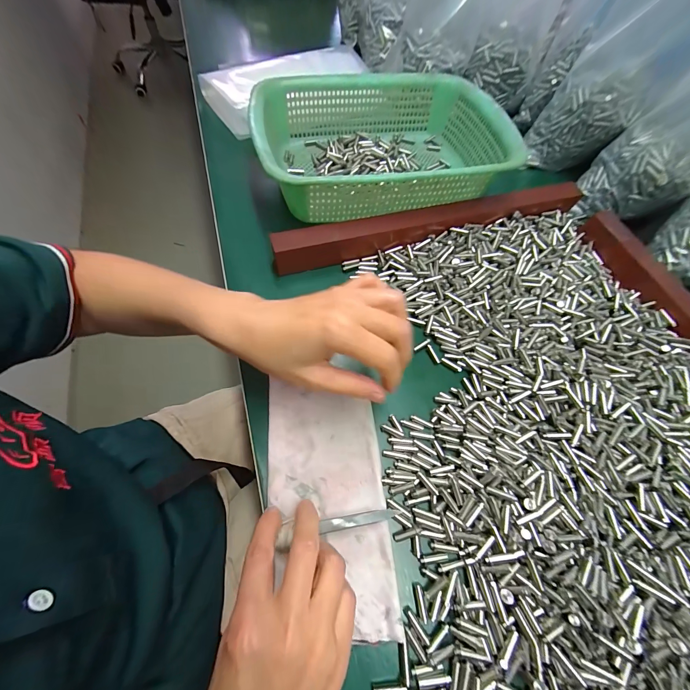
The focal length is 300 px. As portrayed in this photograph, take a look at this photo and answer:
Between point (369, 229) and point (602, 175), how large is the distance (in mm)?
330

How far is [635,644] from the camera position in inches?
7.71

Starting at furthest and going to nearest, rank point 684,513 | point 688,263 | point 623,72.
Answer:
1. point 623,72
2. point 688,263
3. point 684,513

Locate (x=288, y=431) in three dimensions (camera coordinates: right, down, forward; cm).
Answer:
(-4.8, 7.4, 25.6)

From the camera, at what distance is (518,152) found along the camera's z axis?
327 millimetres

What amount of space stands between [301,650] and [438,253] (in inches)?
13.82

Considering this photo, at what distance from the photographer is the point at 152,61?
1.611 meters

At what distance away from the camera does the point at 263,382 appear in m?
0.267

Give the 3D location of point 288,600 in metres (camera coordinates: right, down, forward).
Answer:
(-0.030, 0.136, 0.161)

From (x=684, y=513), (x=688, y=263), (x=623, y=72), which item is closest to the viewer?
(x=684, y=513)

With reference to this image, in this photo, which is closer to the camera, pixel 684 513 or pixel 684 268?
pixel 684 513

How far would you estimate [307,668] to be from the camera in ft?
0.494

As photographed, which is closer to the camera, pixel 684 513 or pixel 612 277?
pixel 684 513

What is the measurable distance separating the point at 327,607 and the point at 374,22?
76.9 cm

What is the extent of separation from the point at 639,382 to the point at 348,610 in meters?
0.323

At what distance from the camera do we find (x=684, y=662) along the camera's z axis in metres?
0.193

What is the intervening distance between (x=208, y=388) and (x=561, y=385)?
1.548ft

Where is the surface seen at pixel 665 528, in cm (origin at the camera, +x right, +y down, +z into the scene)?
(24.6, 14.1, 23.1)

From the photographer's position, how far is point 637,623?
0.634 feet

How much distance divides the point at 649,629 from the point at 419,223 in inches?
14.44

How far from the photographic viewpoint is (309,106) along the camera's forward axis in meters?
0.409

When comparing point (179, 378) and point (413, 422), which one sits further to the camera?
point (179, 378)

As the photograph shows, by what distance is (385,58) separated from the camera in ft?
1.718
